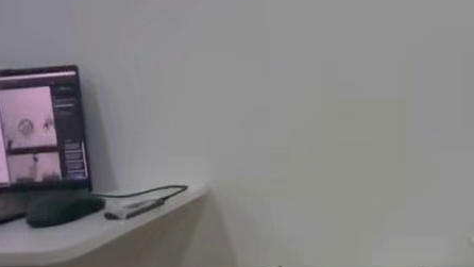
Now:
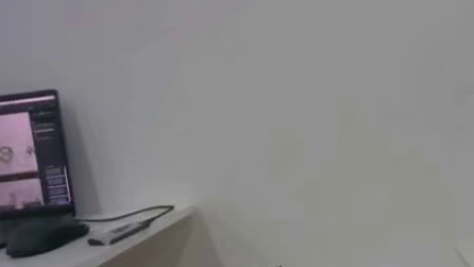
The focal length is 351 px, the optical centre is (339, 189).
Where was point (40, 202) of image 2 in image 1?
[58, 176]
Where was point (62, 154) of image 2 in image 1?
[80, 130]
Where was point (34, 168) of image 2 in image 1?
[53, 142]
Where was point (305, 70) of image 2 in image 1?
[323, 55]
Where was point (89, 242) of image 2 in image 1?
[106, 215]
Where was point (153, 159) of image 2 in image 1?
[169, 138]
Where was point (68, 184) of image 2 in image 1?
[85, 159]
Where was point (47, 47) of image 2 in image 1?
[69, 22]
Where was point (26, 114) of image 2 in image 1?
[47, 88]
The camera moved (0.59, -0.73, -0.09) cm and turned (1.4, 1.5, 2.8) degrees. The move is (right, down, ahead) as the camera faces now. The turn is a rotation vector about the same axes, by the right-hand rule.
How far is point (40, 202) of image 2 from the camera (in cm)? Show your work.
Match in image 1: (58, 176)
Lens distortion: small
Corrected for the turn = (58, 176) rotated by (-1.4, -1.5, -2.8) degrees = (43, 199)
Disparity in x = 43 - 40 = 3 px, too small to triangulate
Estimated depth ≈ 68.8 cm
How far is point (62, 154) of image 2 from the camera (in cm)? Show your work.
Match in image 1: (80, 130)
Lens distortion: small
Corrected for the turn = (80, 130) rotated by (-1.4, -1.5, -2.8) degrees = (64, 151)
Disparity in y = 151 - 154 = -3 px, too small to triangulate
Estimated depth ≈ 68.6 cm
